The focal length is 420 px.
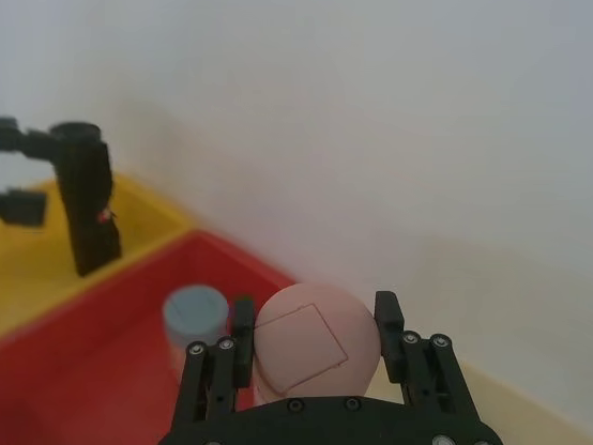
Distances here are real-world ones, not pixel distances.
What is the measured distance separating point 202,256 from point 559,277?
1.026 feet

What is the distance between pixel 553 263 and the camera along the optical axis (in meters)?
0.272

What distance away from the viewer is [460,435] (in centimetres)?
10.1

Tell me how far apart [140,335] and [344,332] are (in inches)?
11.80

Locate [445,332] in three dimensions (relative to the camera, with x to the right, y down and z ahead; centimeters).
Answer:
(12.1, 8.9, 34.4)

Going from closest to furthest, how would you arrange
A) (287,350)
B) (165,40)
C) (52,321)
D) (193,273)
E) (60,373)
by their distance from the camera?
(287,350), (52,321), (60,373), (165,40), (193,273)

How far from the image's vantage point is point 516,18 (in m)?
0.231

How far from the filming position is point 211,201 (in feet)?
1.483

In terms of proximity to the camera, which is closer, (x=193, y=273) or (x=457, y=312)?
(x=457, y=312)

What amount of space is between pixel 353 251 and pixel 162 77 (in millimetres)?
257

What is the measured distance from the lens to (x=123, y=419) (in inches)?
13.09

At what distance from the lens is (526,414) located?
12.47 inches

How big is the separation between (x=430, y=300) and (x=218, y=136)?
24.2 centimetres

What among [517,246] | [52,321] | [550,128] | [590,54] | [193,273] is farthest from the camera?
[193,273]

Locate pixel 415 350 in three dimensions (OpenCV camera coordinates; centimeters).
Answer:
(4.1, 4.4, 14.6)

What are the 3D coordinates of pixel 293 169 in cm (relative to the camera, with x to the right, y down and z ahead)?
(-0.2, -4.6, 36.7)

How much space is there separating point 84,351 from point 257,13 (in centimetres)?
31.9

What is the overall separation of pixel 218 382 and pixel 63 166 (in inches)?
12.16

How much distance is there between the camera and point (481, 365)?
1.097 ft

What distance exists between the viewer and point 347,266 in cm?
37.7

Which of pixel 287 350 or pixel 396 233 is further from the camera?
pixel 396 233

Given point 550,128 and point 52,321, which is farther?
point 52,321

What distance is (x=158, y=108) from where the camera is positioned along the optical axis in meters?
0.442
